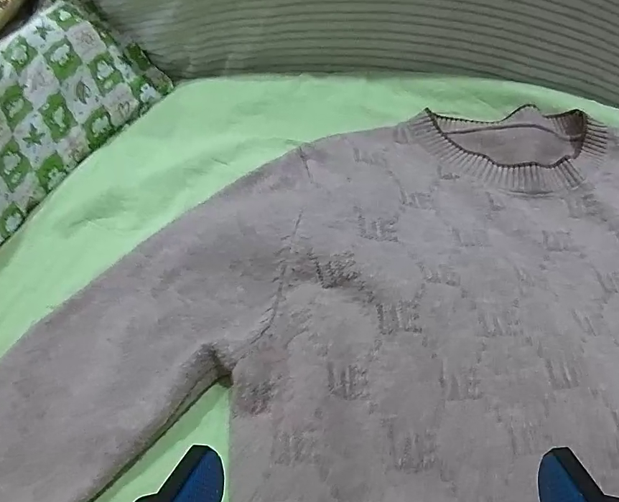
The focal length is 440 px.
Question: Tell me whether point (390, 192) is closer to the camera than point (309, 442). Return a boolean.
Answer: false

Question: In three-dimensional space, how far apart are point (301, 16) and the beige knitted sweater at (497, 365)? Roughly is fine. Answer in a sentence.
Answer: Measured point to point, point (301, 16) and the beige knitted sweater at (497, 365) are 46 centimeters apart.

Question: depth of the beige knitted sweater at (497, 365)
Roughly is fine. Answer in a sentence.
Answer: The beige knitted sweater at (497, 365) sits 23 centimeters from the camera.

Question: From the camera, how far is point (453, 35)? Roughly is fine. Answer in a sentence.
Answer: By my estimate, point (453, 35) is 47 centimeters from the camera.

